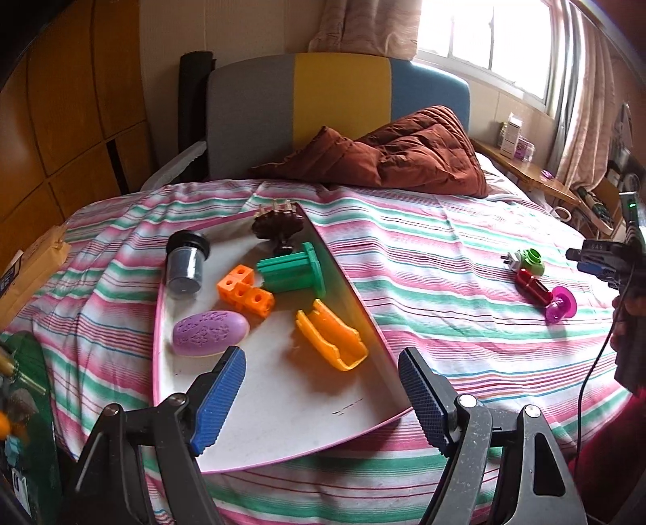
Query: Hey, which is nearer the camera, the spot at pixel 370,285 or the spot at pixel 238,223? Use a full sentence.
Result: Measured from the camera, the closer of the spot at pixel 370,285 and the spot at pixel 238,223 is the spot at pixel 370,285.
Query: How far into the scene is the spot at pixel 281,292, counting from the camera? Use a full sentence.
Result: Along the camera's viewing axis, the spot at pixel 281,292 is 254 millimeters out.
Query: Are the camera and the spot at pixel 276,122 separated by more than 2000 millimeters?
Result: No
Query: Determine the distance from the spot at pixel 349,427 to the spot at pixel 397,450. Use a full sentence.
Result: As the crow flies, the spot at pixel 349,427 to the spot at pixel 397,450 is 43 millimeters.
